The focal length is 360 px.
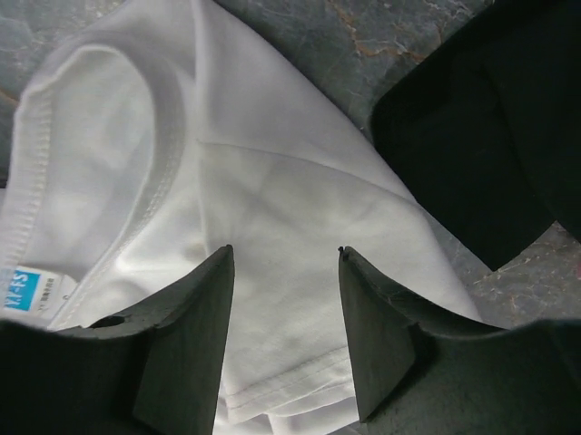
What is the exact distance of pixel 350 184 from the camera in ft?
0.531

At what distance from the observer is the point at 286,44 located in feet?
0.476

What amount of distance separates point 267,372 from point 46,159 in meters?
0.144

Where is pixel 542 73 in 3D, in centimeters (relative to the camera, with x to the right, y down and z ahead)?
(10.0, -5.8, 13.9)

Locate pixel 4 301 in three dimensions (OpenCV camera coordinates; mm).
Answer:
(-134, 39, 164)

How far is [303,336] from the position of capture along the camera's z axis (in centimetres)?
17.9

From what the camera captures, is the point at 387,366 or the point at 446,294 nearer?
the point at 387,366

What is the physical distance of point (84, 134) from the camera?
15.1 cm

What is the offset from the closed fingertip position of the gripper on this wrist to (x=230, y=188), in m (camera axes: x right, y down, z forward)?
(-0.025, -0.030, 0.008)

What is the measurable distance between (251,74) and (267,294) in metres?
0.101

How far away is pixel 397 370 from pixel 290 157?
0.105m

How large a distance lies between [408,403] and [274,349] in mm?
119

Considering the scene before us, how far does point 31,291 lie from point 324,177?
0.147m

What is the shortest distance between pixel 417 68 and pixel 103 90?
0.438ft

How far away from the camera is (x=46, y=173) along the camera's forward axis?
0.154 metres

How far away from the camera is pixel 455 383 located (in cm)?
5.3

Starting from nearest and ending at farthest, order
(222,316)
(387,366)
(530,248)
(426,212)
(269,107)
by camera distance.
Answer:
(387,366)
(222,316)
(269,107)
(426,212)
(530,248)

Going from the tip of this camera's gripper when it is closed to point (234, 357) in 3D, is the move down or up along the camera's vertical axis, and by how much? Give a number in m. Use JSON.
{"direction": "down", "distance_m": 0.054}

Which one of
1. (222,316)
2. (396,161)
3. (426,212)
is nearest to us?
(222,316)

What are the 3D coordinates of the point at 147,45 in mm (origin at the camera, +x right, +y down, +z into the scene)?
(-54, -65, 133)

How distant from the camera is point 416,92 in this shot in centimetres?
15.6

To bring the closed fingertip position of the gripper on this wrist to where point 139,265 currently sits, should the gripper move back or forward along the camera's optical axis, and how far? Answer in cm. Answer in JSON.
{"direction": "forward", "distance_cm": 2.5}

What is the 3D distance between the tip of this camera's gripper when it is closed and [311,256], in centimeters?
2.6

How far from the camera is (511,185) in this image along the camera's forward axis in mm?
180

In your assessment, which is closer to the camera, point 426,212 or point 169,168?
point 169,168

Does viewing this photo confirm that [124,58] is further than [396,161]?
No

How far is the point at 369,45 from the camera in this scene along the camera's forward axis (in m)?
0.150
